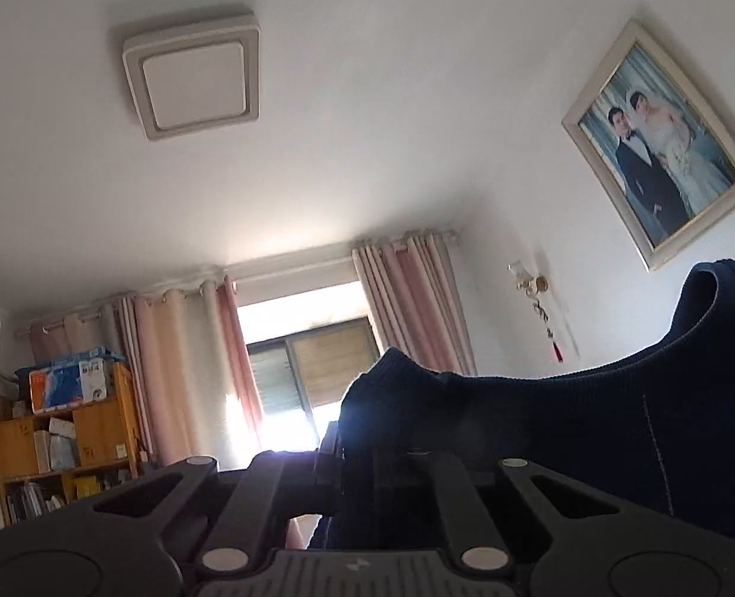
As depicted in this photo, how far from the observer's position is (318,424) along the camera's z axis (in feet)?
10.34

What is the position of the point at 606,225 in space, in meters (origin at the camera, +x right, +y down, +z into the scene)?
(1.137, -0.362, 1.879)

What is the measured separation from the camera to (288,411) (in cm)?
320.7

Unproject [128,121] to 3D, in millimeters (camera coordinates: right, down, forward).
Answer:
(-941, -721, 1483)

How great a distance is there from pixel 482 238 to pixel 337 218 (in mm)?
997

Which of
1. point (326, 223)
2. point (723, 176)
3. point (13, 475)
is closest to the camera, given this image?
point (723, 176)

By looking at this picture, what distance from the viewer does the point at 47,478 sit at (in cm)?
180.5

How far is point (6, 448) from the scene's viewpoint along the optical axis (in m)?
1.77

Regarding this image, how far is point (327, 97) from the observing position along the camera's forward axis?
1787 mm

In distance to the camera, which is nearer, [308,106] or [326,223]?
[308,106]

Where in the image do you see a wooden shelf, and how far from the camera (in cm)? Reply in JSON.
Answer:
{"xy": [67, 437], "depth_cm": 191.2}

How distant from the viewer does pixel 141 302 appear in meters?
2.59

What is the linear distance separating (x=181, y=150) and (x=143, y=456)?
1564 millimetres

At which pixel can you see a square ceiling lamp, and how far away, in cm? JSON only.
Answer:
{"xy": [193, 74], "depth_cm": 132.6}

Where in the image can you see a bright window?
(310,366)

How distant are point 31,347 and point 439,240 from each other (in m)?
2.99

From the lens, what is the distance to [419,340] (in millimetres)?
2811

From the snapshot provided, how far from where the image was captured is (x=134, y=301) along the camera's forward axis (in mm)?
2582

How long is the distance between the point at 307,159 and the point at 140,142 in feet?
2.73

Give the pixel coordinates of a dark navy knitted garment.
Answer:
[618, 425]

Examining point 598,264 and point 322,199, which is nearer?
point 598,264
